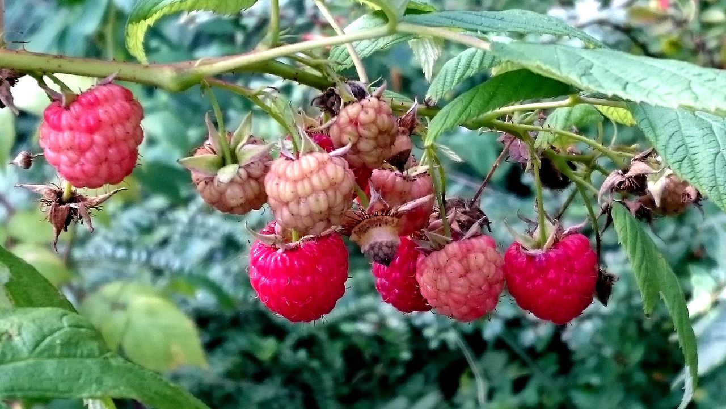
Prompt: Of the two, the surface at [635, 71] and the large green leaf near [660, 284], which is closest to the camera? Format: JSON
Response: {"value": "surface at [635, 71]"}

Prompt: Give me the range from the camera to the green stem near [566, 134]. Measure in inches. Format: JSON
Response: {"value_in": 8.2}

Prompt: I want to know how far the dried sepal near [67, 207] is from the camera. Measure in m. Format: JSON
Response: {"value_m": 0.204}

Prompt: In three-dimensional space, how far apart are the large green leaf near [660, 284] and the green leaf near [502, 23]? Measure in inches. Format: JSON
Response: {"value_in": 2.4}

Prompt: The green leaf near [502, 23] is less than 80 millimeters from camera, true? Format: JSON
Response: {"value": false}

